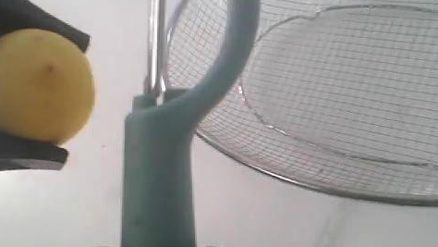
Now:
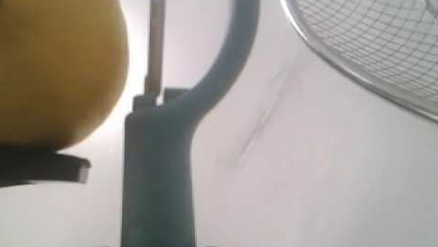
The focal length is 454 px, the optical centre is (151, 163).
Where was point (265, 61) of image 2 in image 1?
hidden
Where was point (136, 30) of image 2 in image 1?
hidden
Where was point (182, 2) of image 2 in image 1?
hidden
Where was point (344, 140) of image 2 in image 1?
[196, 182]
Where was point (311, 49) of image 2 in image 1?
hidden
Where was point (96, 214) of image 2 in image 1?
out of view
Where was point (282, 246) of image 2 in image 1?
out of view
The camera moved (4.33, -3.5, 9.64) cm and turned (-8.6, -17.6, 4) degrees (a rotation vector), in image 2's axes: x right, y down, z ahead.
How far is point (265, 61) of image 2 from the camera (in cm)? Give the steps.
Match in image 1: hidden, so can't triangulate
Depth ≈ 32.1 cm
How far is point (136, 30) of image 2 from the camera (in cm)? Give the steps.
Match in image 1: hidden, so can't triangulate
Depth ≈ 43.9 cm
